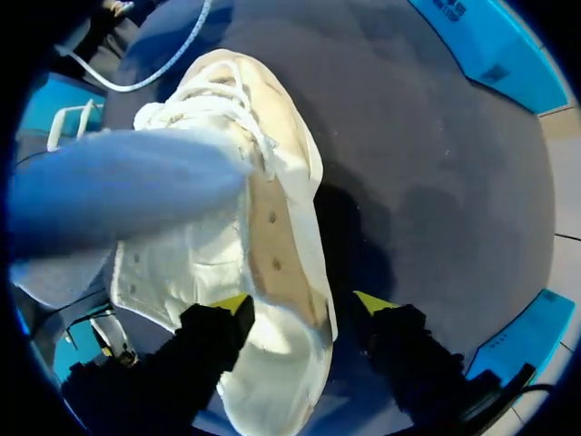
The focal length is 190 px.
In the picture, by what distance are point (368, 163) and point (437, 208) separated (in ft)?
0.267

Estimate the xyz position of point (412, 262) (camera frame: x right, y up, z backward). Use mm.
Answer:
(103, -36, -157)

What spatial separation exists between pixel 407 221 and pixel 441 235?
45 millimetres

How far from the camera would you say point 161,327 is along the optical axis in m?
0.187

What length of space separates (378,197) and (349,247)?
0.164ft

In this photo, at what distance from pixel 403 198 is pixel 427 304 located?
11.7 cm

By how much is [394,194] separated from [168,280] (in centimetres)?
24.2

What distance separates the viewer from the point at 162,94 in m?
0.158

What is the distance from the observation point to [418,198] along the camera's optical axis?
0.498 feet

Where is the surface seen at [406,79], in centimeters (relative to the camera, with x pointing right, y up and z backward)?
(11.1, 15.5, -14.0)

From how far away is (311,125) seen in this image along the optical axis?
0.501 feet

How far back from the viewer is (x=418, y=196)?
0.152 meters

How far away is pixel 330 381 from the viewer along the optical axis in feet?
0.577

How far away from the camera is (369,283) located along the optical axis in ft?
0.532

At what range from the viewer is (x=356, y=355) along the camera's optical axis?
17.0cm

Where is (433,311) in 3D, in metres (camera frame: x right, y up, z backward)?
(0.144, -0.097, -0.159)

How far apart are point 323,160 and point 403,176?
0.074 metres

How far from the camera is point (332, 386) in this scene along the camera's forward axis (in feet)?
0.579
